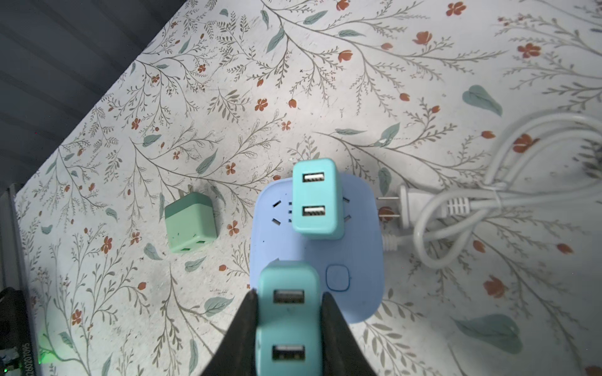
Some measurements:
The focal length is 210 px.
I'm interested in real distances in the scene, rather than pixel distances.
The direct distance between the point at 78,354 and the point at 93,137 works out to 28 cm.
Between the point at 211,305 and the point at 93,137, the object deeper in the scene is the point at 93,137.
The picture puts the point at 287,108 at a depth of 23 cm.
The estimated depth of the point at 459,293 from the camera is 14 cm.
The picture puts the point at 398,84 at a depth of 20 cm.
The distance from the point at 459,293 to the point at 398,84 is 17 cm.
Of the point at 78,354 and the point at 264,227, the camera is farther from the point at 78,354.
